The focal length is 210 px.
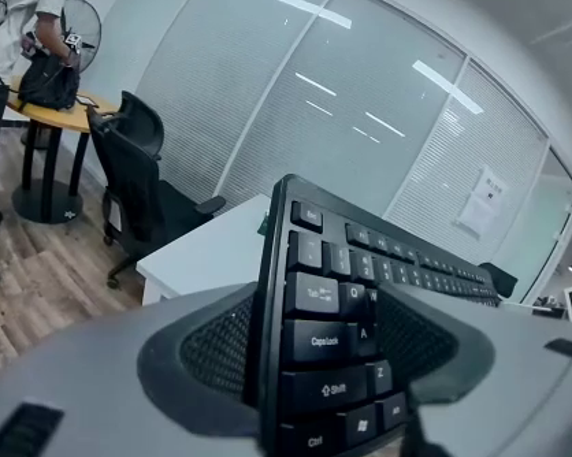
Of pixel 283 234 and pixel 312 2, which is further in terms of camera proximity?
pixel 312 2

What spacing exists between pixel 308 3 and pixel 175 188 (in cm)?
149.4

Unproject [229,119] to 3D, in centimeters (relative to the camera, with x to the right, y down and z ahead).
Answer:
(-36.1, -63.8, 112.6)

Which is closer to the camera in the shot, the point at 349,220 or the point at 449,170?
the point at 349,220

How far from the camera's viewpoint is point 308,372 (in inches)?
3.08

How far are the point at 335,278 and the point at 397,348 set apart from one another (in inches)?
1.66

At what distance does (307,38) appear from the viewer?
0.89 m

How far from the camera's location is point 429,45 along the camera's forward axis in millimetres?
742

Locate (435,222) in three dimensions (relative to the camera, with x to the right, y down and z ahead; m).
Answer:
(0.892, -0.005, 1.051)

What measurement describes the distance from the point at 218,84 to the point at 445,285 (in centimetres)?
143.6

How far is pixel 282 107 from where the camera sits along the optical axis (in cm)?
104.4

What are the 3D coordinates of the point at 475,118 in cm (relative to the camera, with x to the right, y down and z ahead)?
(114.0, -62.5, 80.9)

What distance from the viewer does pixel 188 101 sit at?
1.14m

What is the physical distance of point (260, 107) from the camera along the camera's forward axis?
1.07 metres

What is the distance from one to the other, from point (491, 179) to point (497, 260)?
60.1 centimetres

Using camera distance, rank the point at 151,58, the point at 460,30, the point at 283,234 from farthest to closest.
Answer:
1. the point at 151,58
2. the point at 460,30
3. the point at 283,234

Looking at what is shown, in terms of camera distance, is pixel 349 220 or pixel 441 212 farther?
pixel 441 212

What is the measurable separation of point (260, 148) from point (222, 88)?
1.537 feet

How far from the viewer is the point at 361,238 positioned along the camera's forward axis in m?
0.11

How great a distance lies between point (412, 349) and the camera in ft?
0.22

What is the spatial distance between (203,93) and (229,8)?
0.64 meters

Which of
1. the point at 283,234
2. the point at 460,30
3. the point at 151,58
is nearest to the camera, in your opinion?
the point at 283,234

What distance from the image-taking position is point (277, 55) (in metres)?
0.96
